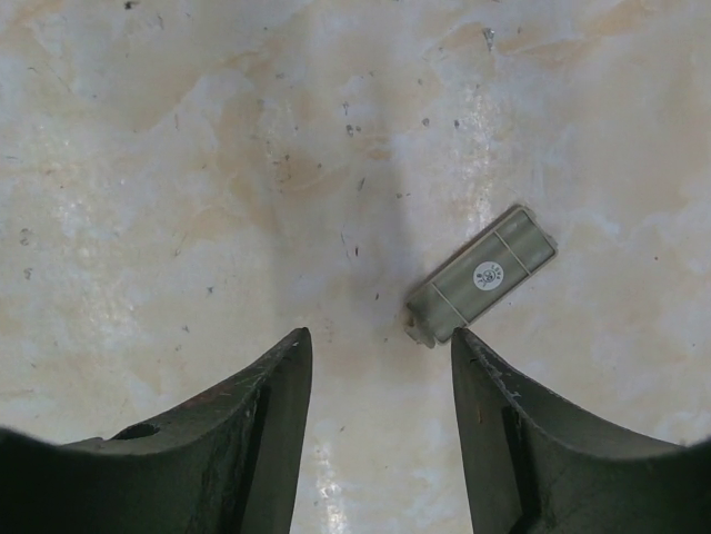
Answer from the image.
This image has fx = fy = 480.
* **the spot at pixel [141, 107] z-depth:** 15.6 cm
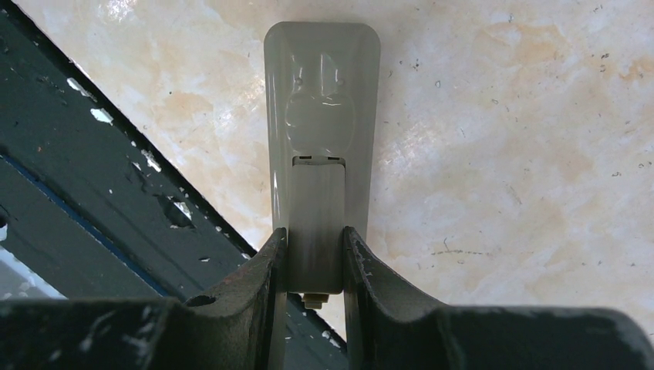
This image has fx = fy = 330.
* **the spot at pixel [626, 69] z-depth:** 14.8 cm
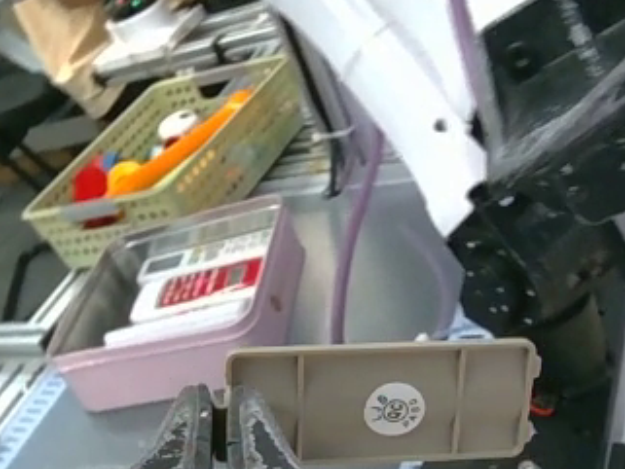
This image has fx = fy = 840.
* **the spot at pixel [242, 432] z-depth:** 11.8 cm
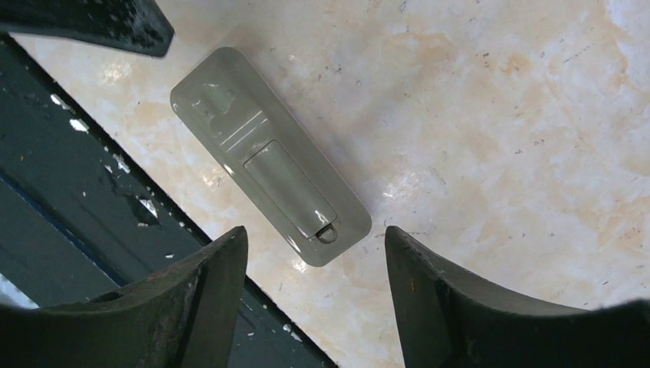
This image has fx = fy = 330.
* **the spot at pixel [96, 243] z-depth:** 21.4 cm
